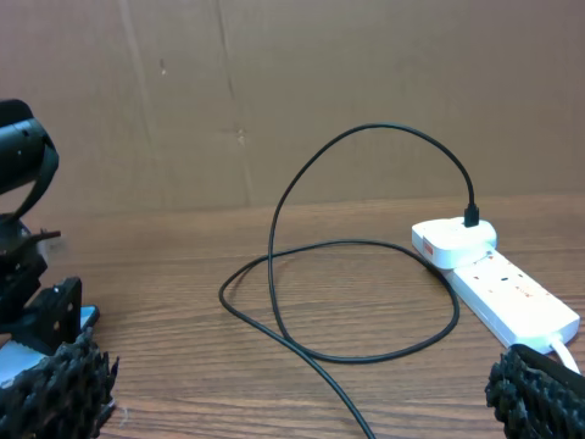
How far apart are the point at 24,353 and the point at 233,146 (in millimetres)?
373

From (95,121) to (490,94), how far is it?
0.59 meters

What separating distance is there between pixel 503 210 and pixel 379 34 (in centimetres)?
29.4

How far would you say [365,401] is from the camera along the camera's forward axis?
11.48 inches

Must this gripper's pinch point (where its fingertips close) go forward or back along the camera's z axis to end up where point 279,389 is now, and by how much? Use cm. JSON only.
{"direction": "forward", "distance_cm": 21.9}

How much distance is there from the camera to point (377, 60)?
53.5 centimetres

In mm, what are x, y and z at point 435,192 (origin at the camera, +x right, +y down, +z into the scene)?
(222, -42, 601)

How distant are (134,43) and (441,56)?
432 millimetres

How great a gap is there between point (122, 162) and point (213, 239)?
0.749ft

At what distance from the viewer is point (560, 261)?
41.0 centimetres

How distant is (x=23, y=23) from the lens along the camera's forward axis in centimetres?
58.6

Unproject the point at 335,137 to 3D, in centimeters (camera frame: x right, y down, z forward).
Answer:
(6.6, -12.3, 58.9)

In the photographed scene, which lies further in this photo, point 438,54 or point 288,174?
point 288,174

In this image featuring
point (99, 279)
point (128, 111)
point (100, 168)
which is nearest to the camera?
point (99, 279)

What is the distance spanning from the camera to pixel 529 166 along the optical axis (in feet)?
1.85

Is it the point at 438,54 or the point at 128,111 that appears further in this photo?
the point at 128,111

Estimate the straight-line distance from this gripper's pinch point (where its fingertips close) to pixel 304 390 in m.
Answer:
0.24

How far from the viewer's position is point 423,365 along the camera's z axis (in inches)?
12.35

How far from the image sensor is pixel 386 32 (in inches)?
20.43

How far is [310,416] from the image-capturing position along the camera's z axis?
28.8cm

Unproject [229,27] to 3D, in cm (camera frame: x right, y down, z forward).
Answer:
(-8.6, -26.5, 54.7)

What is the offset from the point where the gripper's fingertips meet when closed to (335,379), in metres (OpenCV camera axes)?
(0.031, 0.094, 0.220)

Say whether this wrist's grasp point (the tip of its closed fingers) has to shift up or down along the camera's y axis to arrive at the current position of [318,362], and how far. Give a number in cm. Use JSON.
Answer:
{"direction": "down", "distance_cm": 8.6}

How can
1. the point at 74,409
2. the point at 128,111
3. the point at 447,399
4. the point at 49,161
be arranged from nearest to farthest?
1. the point at 74,409
2. the point at 447,399
3. the point at 49,161
4. the point at 128,111

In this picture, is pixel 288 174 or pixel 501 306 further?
pixel 288 174

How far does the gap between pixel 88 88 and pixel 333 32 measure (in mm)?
379

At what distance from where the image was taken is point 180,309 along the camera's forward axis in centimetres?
42.6
